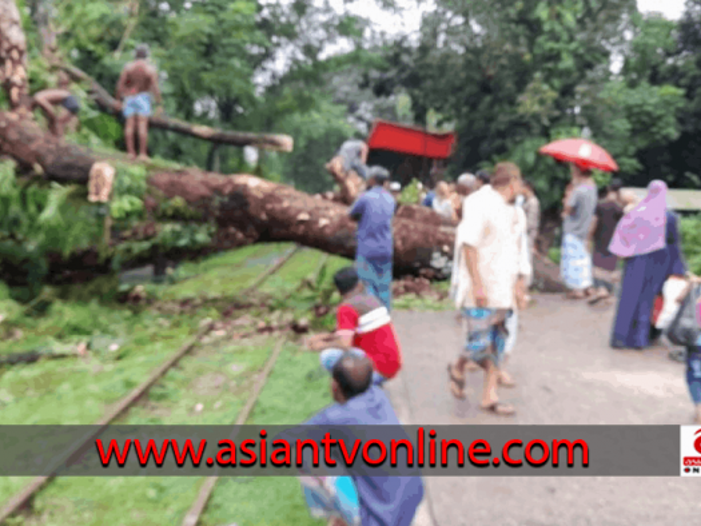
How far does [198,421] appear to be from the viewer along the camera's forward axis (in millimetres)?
5719

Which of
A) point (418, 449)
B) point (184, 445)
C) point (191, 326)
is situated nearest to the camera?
point (418, 449)

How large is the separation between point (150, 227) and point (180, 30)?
812cm

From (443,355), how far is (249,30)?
13.3 meters

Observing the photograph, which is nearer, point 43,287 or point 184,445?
point 184,445

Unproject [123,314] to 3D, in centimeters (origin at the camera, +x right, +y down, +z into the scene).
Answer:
(-315, 72, 963)

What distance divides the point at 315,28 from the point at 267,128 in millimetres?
3373

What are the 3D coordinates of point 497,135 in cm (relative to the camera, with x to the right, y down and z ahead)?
(359, -312, 1629)

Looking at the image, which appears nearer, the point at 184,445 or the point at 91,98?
the point at 184,445

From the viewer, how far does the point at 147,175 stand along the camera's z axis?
975 cm

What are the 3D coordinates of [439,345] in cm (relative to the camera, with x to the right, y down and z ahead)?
(101, 92, 752)

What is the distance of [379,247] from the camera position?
6.57 m

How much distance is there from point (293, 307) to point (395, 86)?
32.9ft

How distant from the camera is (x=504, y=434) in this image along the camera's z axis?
4.73m

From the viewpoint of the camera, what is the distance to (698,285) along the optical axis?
4824 mm

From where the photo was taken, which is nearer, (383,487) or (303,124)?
(383,487)

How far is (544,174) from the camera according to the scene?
49.2 ft

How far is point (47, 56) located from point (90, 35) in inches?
114

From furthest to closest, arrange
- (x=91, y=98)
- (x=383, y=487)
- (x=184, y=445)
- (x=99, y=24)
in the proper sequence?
(x=99, y=24)
(x=91, y=98)
(x=184, y=445)
(x=383, y=487)

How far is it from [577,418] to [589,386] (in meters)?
0.90

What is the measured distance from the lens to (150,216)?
31.6ft

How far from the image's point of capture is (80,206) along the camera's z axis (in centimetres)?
911

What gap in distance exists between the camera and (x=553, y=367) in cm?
648
